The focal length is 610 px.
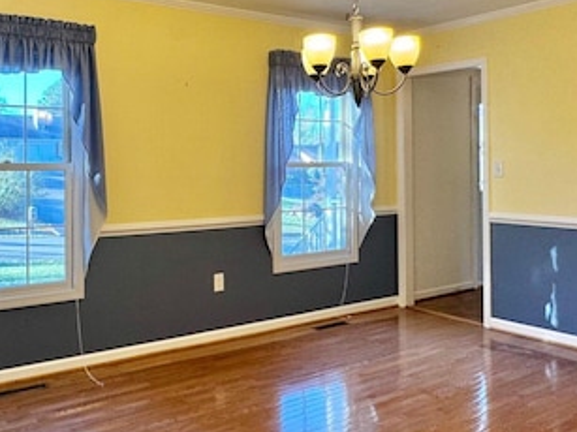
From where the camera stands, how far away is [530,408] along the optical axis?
11.5ft

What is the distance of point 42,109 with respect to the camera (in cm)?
367

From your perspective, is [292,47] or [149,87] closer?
[149,87]

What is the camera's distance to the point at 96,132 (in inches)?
149

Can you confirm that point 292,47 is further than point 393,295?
No

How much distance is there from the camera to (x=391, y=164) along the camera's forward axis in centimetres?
568

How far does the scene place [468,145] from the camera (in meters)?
6.39

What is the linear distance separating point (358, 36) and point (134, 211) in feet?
6.92

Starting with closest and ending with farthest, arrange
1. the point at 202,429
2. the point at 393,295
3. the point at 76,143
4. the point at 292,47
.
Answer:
the point at 202,429
the point at 76,143
the point at 292,47
the point at 393,295

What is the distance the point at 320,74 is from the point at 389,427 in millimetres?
1784

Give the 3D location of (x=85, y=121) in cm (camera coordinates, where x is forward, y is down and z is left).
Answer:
(375, -60, 129)

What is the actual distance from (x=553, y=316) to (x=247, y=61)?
293 centimetres

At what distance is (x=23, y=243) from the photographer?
3.67 meters

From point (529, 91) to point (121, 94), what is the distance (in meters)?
3.01

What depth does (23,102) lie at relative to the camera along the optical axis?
3.59 meters

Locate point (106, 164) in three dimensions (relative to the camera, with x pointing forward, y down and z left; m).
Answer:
(3.97, -0.35, 1.22)

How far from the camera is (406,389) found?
3.75 metres

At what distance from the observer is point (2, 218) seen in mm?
3583

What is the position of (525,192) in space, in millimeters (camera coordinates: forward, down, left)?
(4858, -196, -1768)

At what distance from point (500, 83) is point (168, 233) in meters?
2.81

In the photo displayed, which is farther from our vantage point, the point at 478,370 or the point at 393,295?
the point at 393,295

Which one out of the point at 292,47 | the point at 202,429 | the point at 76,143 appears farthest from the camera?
the point at 292,47

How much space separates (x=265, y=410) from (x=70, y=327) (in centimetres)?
141
